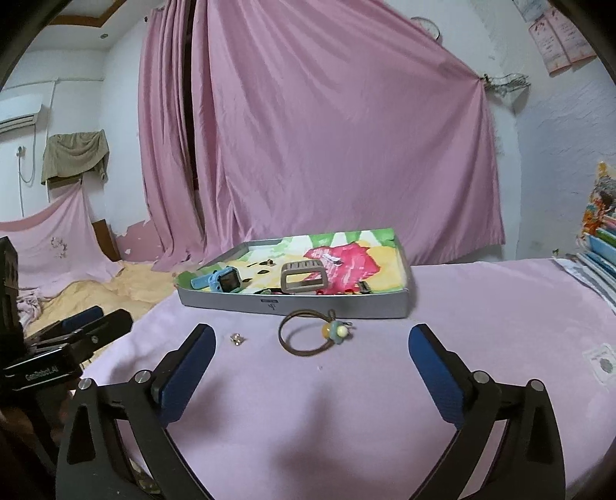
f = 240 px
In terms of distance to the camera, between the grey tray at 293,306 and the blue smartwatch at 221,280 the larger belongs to the blue smartwatch.
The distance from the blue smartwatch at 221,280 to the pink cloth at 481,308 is 365 mm.
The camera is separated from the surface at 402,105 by 863 mm.
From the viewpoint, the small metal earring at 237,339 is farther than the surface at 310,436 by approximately 117 mm.
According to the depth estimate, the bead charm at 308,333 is 253 mm from the camera.
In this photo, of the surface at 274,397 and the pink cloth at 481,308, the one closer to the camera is the surface at 274,397.
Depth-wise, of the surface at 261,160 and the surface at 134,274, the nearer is the surface at 261,160.
